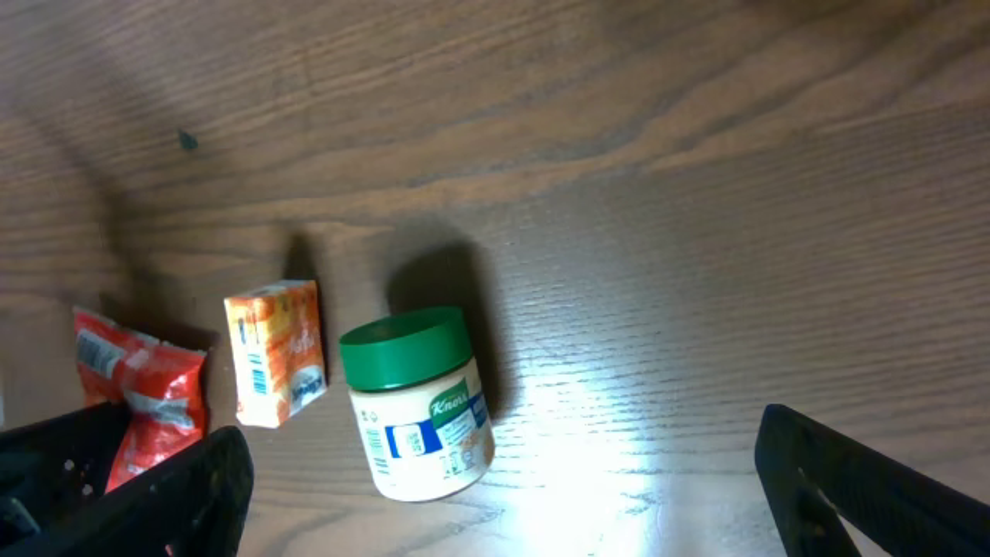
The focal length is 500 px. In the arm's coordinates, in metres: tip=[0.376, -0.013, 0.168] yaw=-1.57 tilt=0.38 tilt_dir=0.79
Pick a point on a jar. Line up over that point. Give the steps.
Jar: at (410, 369)
Going straight down, the gripper lands at: (584, 290)
Offset right in the image ~ -0.072 m
Offset up in the image ~ -0.030 m
Image right, in the arm's axes = (cos(yaw), sin(yaw)) = (cos(-1.57), sin(-1.57)) = (0.001, -1.000)
Image up, in the arm's axes = (-sin(yaw), cos(yaw)) = (1.000, 0.001)
Move = offset right * image right + offset up * image up = -0.072 * (0.001, -1.000) + (-0.030) * (1.000, 0.001) = (-0.030, 0.072) m
Target = tip + move = (0.376, -0.013) + (-0.030, 0.072) = (0.346, 0.059) m
Distance to move = sqrt((-0.030)**2 + 0.072**2) = 0.078 m
Lined up before the move (within 0.02 m)? 0.078 >= 0.02, so no
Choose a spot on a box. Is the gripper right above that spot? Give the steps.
Box: at (273, 314)
Going straight down, the gripper lands at: (584, 290)
Offset right in the image ~ -0.164 m
Offset up in the image ~ -0.017 m
Image right, in the arm's axes = (cos(yaw), sin(yaw)) = (cos(-1.57), sin(-1.57)) = (0.001, -1.000)
Image up, in the arm's axes = (-sin(yaw), cos(yaw)) = (1.000, 0.001)
Move = offset right * image right + offset up * image up = -0.164 * (0.001, -1.000) + (-0.017) * (1.000, 0.001) = (-0.017, 0.164) m
Target = tip + move = (0.376, -0.013) + (-0.017, 0.164) = (0.359, 0.151) m
Distance to move = sqrt((-0.017)**2 + 0.164**2) = 0.165 m
Lined up (within 0.02 m)? 0.165 >= 0.02, so no
